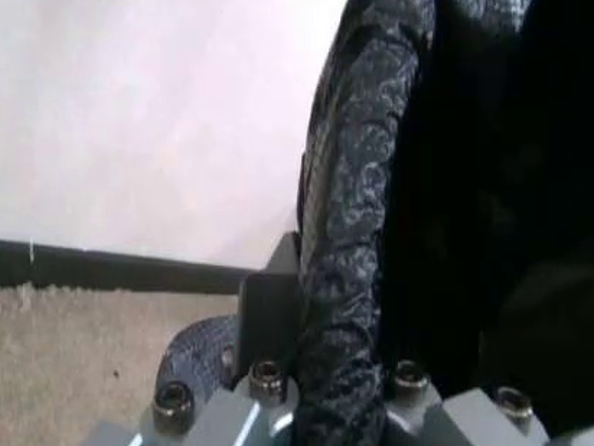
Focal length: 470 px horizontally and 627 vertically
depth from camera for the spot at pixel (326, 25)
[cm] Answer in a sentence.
From the look of it, the spot at pixel (326, 25) is 59.6 centimeters from the camera.
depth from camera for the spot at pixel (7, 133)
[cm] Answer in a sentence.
From the look of it, the spot at pixel (7, 133) is 42.1 centimeters from the camera.
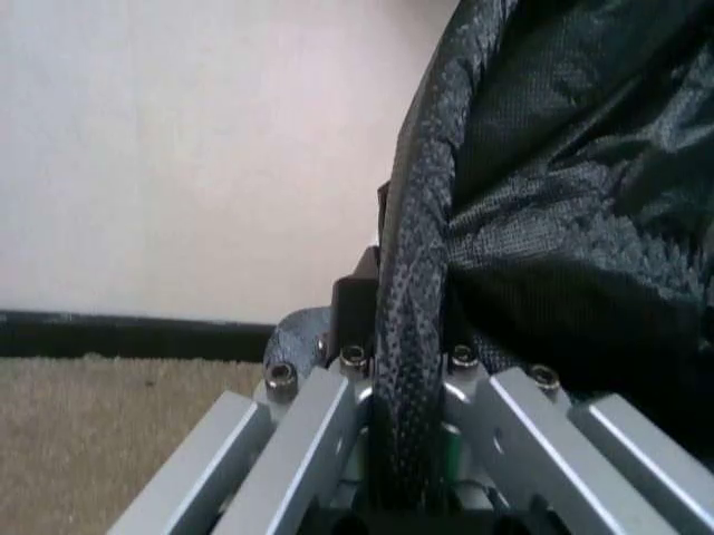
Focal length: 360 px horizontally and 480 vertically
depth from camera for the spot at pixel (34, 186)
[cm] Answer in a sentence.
From the look of it, the spot at pixel (34, 186) is 34.4 centimeters from the camera.
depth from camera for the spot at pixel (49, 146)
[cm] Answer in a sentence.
From the look of it, the spot at pixel (49, 146) is 33.0 centimeters from the camera.
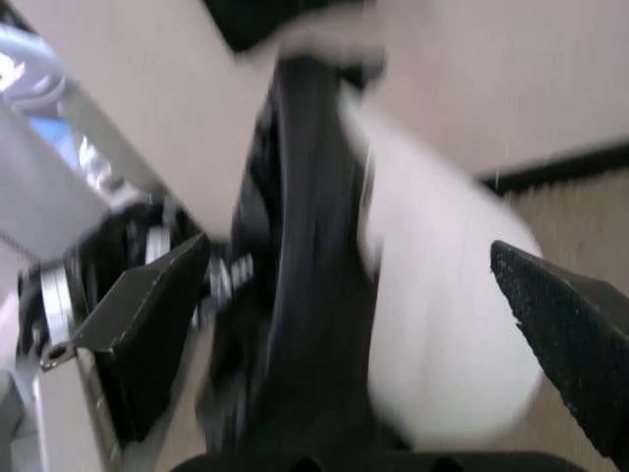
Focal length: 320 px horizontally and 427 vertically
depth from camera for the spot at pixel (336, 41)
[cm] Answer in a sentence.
From the look of it, the spot at pixel (336, 41) is 51.7 centimeters from the camera.
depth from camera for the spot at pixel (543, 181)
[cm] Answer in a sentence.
From the look of it, the spot at pixel (543, 181) is 57.9 centimeters from the camera.
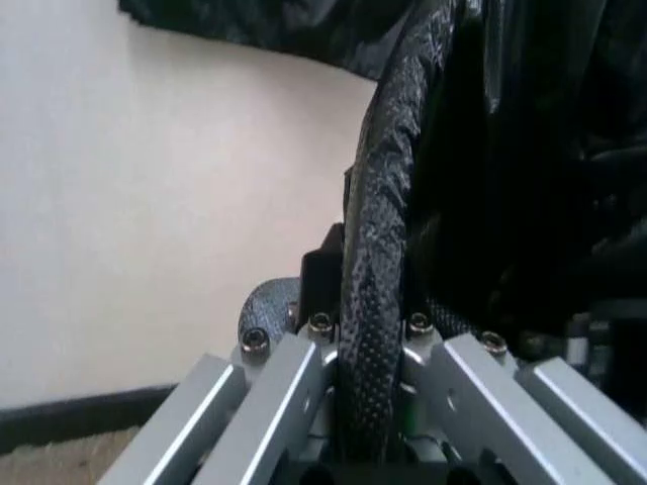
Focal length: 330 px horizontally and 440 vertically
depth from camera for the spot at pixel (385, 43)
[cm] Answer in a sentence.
From the look of it, the spot at pixel (385, 43) is 31.0 centimeters from the camera.
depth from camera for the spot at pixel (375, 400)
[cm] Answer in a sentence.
From the look of it, the spot at pixel (375, 400) is 8.6 centimeters from the camera.
